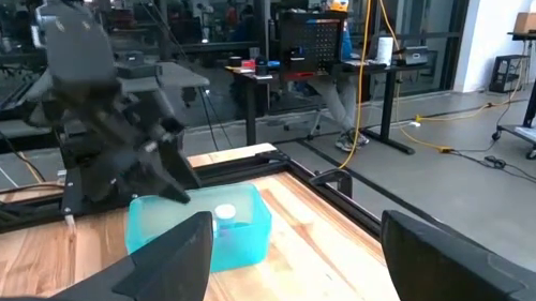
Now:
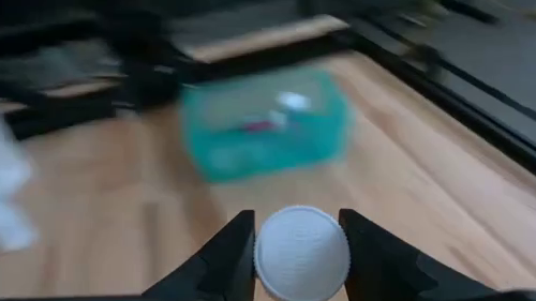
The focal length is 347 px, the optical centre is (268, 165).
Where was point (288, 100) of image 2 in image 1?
[222, 210]
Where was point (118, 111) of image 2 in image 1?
[65, 218]
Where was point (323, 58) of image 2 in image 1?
[256, 177]
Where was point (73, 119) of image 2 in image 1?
[14, 223]
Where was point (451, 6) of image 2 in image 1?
[375, 137]
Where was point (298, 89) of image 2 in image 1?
[231, 201]
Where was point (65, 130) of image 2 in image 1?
[3, 234]
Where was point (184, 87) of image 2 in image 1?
[130, 197]
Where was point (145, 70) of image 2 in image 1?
[94, 180]
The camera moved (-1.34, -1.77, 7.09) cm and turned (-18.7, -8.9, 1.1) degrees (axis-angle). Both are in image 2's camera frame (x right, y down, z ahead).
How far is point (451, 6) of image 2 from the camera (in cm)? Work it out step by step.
Same point in image 1: (375, 137)
Lens distortion: small
With the camera's turn undone = (375, 137) rotated by (18.7, 8.9, -1.1) degrees = (449, 6)
Shift in x = 449 - 451 = -2 px, too small to triangulate
Estimated depth ~ 291.5 cm
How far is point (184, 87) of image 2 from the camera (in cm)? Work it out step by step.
Same point in image 1: (130, 197)
Lens distortion: small
With the camera's turn undone = (130, 197) rotated by (18.7, 8.9, -1.1) degrees = (187, 85)
Shift in x = 187 - 184 = 3 px, too small to triangulate
Estimated depth ~ 54.7 cm
